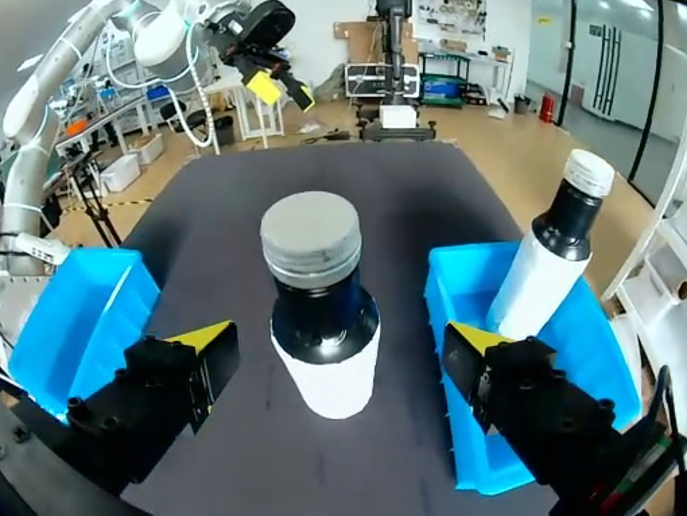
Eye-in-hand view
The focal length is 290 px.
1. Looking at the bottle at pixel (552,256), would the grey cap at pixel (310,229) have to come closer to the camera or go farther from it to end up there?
farther
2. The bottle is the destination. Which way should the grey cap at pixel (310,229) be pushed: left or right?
right
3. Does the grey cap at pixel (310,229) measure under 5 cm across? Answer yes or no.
yes
